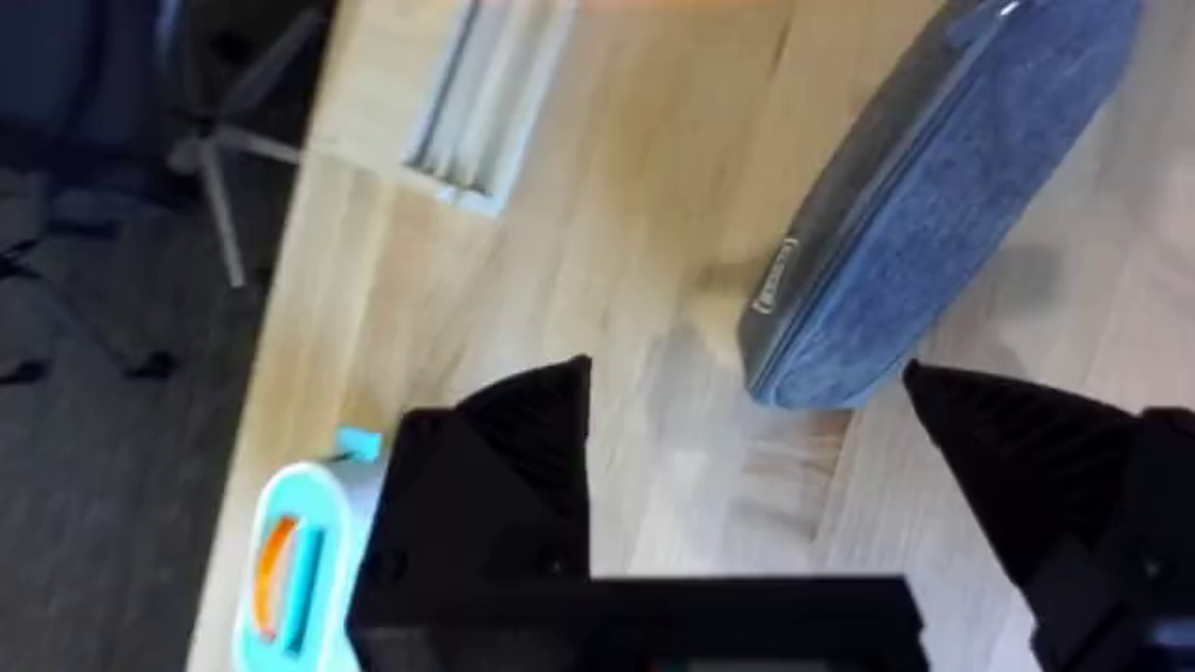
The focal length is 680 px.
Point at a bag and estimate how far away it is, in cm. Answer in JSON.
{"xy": [998, 86], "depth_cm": 26.1}
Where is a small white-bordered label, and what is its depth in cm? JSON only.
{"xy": [766, 299], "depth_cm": 31.4}
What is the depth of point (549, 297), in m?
0.420
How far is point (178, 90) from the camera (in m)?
1.186
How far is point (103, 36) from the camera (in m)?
1.018
